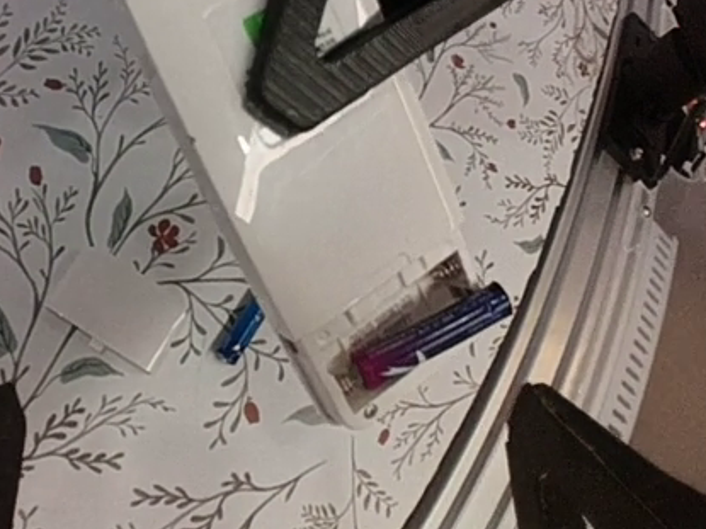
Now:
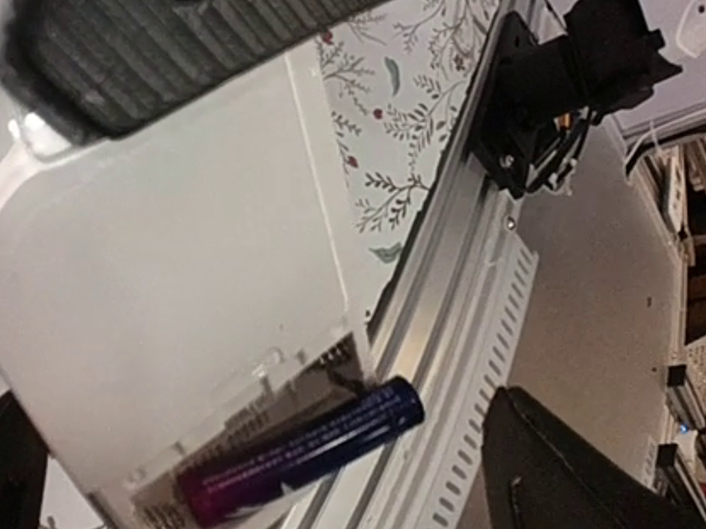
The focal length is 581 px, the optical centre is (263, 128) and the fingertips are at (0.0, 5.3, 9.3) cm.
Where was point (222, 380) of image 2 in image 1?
[372, 271]
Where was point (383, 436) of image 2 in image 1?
[485, 320]
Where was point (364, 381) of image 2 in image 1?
[471, 287]
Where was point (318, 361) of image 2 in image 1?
[438, 272]
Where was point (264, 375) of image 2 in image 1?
[398, 271]
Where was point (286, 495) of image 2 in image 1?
[421, 363]
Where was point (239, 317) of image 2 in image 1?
[380, 233]
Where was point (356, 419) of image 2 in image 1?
[464, 308]
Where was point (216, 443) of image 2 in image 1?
[375, 333]
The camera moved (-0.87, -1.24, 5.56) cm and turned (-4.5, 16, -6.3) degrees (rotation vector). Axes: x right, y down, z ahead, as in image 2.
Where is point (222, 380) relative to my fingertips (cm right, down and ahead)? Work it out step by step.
Same point in image 1: (372, 271)
Lens distortion: significant, but it mostly cancels in the depth
With the camera's turn undone = (372, 271) rotated by (4.5, -16, 6.3) degrees = (195, 224)
Shift in y = 224 - 380 = -156 px
Pixels from centre = 224 - 128 = 96 px
Depth = (focal length × move down - pixels from centre × move ahead) / shift = (581 × (-1.24) - 96 × 5.56) / (-156) = (-720.44 - 533.76) / (-156) = -1254.2 / (-156) = 8.0 cm
Right of the camera ≈ -0.6 cm
Down from the camera ≈ 3.7 cm
From the fingertips = (right, down, depth) - fingertips = (-0.6, 3.7, 8.0) - (0.0, 5.3, 9.3) = (-0.6, -1.6, -1.3) cm
Would closing now pinch that exact spot? no
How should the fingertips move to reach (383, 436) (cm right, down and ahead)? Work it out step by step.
Same point in image 1: (485, 320)
Lens distortion: significant, but it mostly cancels in the depth
With the camera's turn undone = (485, 320) rotated by (4.5, -16, 6.3) degrees = (293, 274)
Shift in y = 274 - 436 = -162 px
Pixels from centre = 274 - 128 = 146 px
Depth = (focal length × move down - pixels from centre × move ahead) / shift = (581 × (-1.24) - 146 × 5.56) / (-162) = (-720.44 - 811.76) / (-162) = -1532.2 / (-162) = 9.5 cm
Right of the camera ≈ 2.2 cm
Down from the camera ≈ 5.6 cm
From the fingertips = (right, down, depth) - fingertips = (2.2, 5.6, 9.5) - (0.0, 5.3, 9.3) = (2.2, 0.3, 0.2) cm
Would closing now pinch that exact spot? maybe
